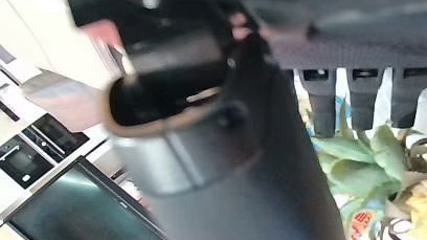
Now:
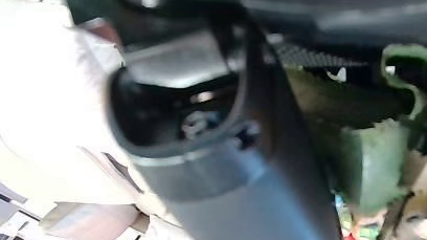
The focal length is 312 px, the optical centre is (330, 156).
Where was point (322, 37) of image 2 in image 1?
on the gripper
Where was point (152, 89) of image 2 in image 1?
on the gripper
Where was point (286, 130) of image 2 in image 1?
on the gripper
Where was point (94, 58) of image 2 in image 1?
out of view
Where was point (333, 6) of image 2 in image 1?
on the gripper
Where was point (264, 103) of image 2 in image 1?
on the gripper
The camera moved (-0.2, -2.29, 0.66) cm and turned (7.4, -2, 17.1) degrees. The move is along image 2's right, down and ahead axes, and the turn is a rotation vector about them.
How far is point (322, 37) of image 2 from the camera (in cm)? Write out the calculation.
Same point in image 1: it moves with the camera, so can't triangulate
Estimated depth ~ 6.1 cm
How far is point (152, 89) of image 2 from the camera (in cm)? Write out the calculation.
Same point in image 1: it moves with the camera, so can't triangulate
Estimated depth ~ 5.9 cm
